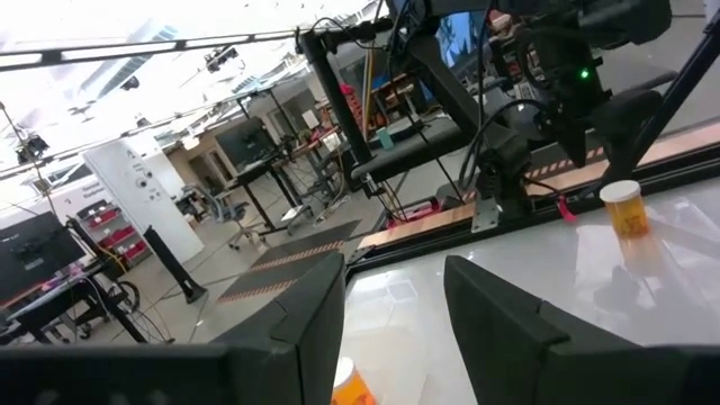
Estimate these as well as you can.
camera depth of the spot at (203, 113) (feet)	16.9
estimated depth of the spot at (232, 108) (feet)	16.9
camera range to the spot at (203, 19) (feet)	13.7
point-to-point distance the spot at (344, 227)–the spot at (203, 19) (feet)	9.6
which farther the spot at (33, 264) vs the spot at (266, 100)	spot at (266, 100)
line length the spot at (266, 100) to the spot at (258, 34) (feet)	2.8
